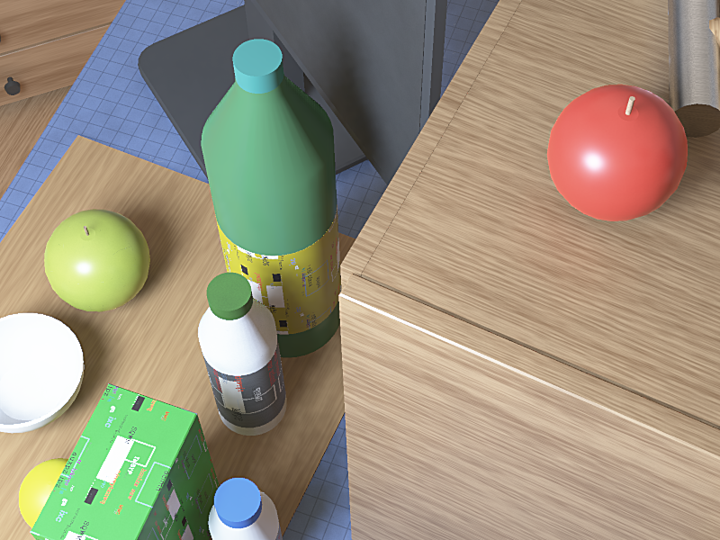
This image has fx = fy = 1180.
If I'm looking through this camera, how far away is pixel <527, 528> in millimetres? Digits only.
686
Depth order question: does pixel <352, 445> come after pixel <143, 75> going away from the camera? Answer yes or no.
No
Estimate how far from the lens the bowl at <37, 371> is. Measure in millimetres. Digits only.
950
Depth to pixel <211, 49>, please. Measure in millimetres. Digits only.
1120
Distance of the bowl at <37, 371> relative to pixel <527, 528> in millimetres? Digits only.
449
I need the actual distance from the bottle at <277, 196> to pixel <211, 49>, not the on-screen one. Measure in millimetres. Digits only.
398
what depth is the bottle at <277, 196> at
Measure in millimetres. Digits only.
766
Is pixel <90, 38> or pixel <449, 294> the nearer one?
pixel <449, 294>
